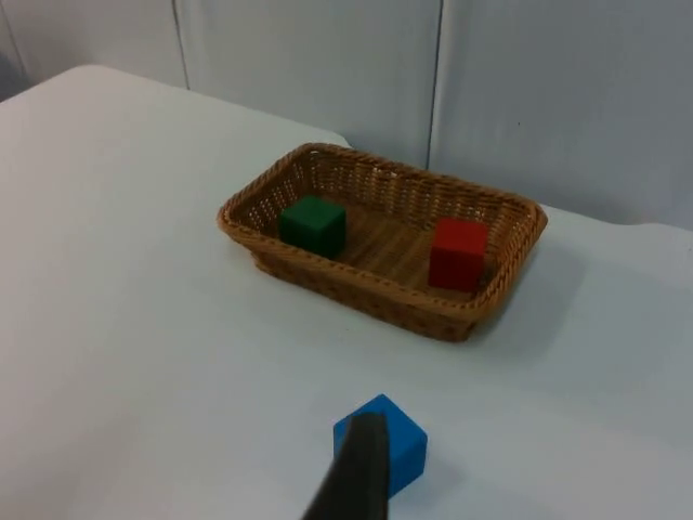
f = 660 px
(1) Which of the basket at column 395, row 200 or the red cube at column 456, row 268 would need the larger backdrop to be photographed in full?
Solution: the basket
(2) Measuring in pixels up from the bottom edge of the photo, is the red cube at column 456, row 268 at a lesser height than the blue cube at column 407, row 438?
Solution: no
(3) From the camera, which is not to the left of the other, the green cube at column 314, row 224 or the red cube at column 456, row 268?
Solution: the red cube
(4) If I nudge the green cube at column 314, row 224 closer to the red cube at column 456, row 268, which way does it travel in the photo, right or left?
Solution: right
